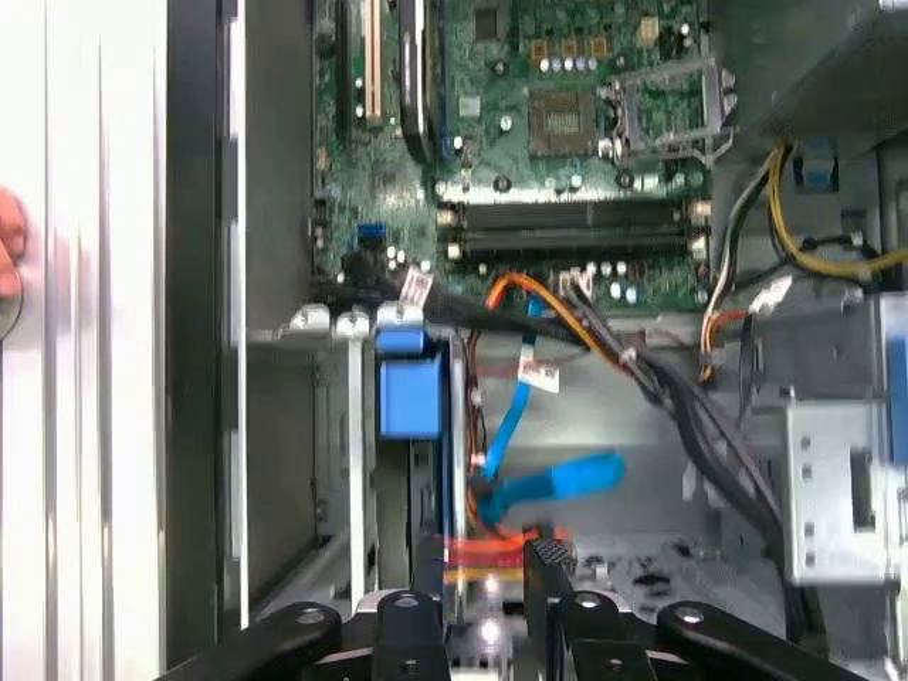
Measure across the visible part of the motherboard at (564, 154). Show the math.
Physical size: about 24.2 cm
Edge pixels: (315, 151), (715, 156)
Size in the image = sqrt((715 - 315)^2 + (156 - 151)^2) = 400 px
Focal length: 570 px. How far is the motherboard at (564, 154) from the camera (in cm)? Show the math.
Distance = focal length * physical size / size in the image = 570 * 24.2 / 400 = 34.5 cm
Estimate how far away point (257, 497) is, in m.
0.248
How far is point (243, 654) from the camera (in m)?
0.096
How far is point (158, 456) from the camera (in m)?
0.378
